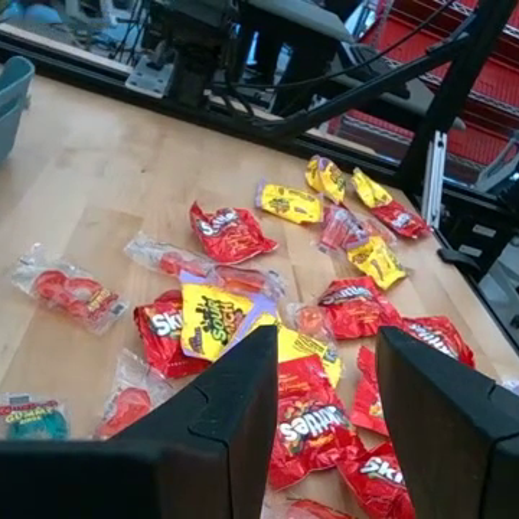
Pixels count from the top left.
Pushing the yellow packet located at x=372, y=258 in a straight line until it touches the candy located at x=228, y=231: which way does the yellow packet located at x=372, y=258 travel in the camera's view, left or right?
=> Left
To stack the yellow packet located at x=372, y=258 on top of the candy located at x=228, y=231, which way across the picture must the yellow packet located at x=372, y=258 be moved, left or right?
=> Left
